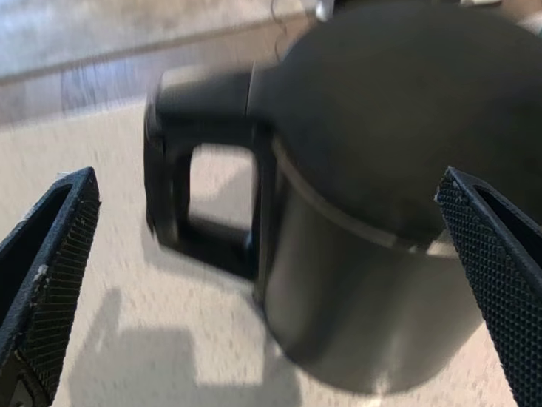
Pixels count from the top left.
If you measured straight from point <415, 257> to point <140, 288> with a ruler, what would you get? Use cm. About 23.1cm apart.
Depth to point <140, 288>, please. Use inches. Its depth is about 13.3in.
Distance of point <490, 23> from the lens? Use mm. 193mm.
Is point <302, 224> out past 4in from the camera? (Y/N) Y.
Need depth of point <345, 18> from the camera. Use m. It's about 0.194m away.
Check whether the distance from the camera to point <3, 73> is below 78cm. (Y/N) N.
